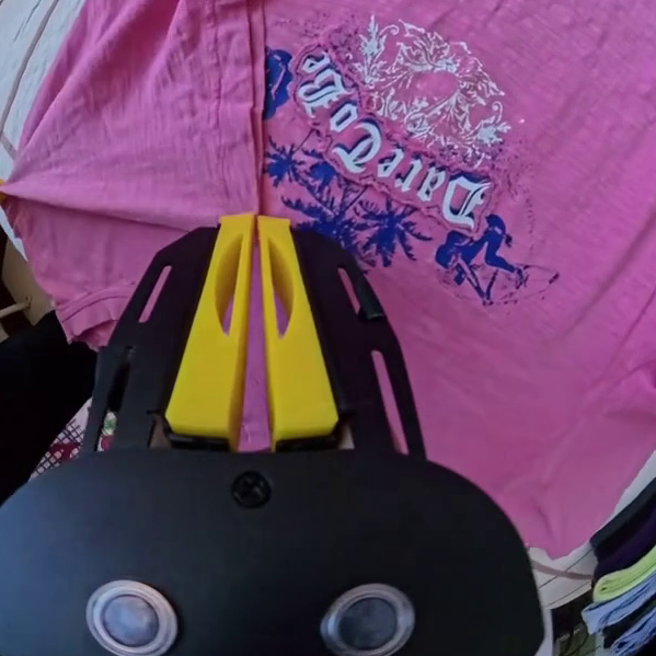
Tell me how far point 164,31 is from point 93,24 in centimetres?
7.6

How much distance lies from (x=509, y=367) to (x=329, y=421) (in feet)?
0.49

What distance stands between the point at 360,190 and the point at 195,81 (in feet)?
0.38

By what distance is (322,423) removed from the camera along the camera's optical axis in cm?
6.8

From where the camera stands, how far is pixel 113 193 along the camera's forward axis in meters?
0.16

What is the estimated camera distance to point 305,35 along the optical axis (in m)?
0.12

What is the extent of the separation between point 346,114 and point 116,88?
6.23 inches

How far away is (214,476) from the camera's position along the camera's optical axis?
0.05 meters

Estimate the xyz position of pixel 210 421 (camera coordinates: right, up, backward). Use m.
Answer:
(-0.024, -0.021, -0.063)

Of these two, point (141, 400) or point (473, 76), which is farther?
point (473, 76)

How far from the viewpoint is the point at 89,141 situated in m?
0.14

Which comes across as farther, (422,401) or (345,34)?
(422,401)

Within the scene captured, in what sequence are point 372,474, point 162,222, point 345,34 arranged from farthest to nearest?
point 162,222 > point 345,34 > point 372,474

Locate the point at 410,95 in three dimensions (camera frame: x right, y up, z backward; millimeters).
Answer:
(49, 114, -127)

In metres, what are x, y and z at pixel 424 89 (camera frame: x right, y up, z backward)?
(0.057, 0.117, -0.125)

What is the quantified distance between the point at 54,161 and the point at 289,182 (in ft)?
0.66

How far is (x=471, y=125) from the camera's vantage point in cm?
13.0

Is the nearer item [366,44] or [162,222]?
[366,44]

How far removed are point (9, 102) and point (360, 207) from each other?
0.36 m

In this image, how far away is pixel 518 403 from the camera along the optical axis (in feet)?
0.59

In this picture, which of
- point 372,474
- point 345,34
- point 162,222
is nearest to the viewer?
point 372,474

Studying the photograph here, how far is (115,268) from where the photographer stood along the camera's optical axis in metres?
0.18

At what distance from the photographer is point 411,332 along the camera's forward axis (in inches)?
6.81
